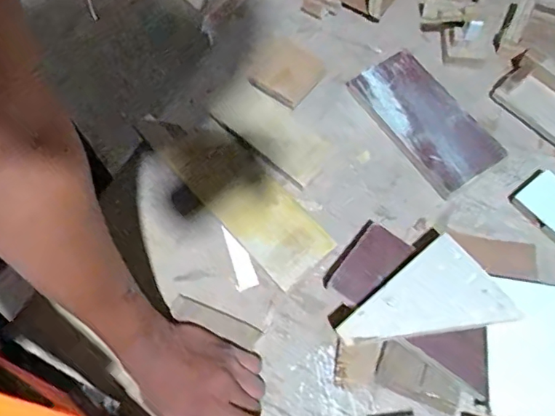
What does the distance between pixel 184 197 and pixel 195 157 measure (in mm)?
55

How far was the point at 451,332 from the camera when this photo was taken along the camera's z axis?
1.605 ft

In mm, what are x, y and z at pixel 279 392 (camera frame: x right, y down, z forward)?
(2, 187, 511)

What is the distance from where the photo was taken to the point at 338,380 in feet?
1.667

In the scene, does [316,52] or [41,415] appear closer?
[41,415]

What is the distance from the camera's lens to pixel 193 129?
2.123ft

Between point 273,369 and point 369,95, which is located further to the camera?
point 369,95

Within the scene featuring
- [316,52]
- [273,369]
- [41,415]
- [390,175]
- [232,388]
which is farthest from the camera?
[316,52]

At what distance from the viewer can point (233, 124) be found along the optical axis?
0.638 meters

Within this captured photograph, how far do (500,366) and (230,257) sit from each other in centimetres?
31.9

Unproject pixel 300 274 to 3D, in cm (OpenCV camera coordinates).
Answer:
(2.4, 7.1, 53.7)

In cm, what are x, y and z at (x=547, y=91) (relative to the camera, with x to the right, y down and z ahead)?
(33.3, -14.4, 61.1)

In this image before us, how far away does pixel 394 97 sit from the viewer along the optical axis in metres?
0.622

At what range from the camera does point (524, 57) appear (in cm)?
63.2

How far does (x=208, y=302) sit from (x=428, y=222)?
264mm

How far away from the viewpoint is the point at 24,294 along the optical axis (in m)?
0.533

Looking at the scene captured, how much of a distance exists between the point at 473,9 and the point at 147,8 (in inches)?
57.08

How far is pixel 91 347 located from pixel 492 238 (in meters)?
0.460

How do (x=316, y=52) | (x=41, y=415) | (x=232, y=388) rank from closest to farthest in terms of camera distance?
(x=41, y=415) → (x=232, y=388) → (x=316, y=52)

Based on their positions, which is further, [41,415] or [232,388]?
[232,388]

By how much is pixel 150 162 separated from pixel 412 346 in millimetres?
373

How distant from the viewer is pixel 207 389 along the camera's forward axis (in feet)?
1.495

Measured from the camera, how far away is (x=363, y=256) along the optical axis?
0.534 metres
